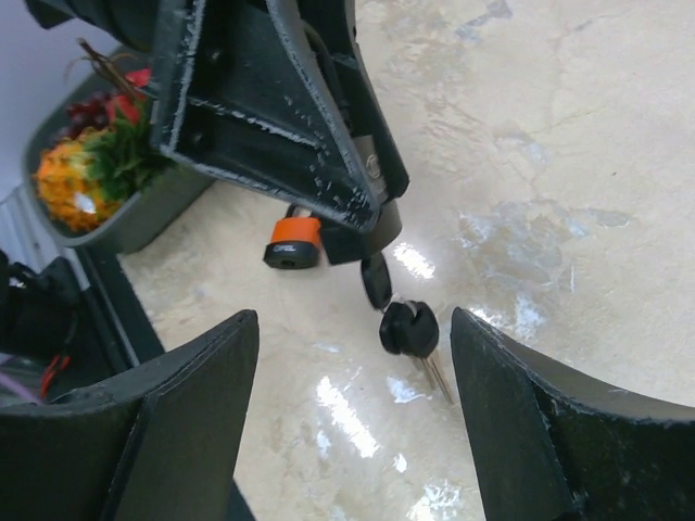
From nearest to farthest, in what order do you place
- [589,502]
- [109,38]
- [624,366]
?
[589,502] → [624,366] → [109,38]

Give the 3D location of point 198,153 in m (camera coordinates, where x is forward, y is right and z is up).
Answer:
(0.158, -0.059, 0.042)

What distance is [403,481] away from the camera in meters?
0.278

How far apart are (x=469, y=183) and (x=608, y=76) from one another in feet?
0.458

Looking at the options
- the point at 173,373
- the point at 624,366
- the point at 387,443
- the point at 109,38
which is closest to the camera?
the point at 173,373

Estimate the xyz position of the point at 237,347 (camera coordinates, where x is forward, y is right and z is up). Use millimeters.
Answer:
(121, -34, -23)

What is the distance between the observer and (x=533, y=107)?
0.351 metres

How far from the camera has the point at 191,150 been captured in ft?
0.515

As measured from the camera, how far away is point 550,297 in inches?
11.37

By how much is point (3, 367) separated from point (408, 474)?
413mm

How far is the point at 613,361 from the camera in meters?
0.261

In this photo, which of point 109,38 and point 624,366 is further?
point 109,38

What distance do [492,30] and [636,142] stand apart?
17.8 centimetres

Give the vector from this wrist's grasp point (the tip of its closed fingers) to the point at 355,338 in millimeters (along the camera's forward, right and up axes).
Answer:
(180, 1, -37)

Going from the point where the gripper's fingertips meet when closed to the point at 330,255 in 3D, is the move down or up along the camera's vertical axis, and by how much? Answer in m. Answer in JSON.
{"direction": "up", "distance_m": 0.023}

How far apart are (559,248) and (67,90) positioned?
0.626m

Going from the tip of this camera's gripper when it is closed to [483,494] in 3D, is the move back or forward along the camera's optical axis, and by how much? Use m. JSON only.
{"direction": "back", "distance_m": 0.042}

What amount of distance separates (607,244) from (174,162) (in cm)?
36.4

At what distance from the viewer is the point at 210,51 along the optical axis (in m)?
0.144

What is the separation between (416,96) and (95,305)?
392mm

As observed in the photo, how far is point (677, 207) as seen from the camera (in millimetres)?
281

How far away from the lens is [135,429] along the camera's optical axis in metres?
0.067

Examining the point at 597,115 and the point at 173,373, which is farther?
the point at 597,115

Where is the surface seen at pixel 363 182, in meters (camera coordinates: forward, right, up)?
(0.157, 0.003, 0.031)

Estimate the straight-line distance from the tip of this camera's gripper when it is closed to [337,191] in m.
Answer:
0.048

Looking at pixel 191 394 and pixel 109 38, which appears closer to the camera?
pixel 191 394

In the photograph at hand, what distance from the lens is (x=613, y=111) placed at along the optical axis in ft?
1.066
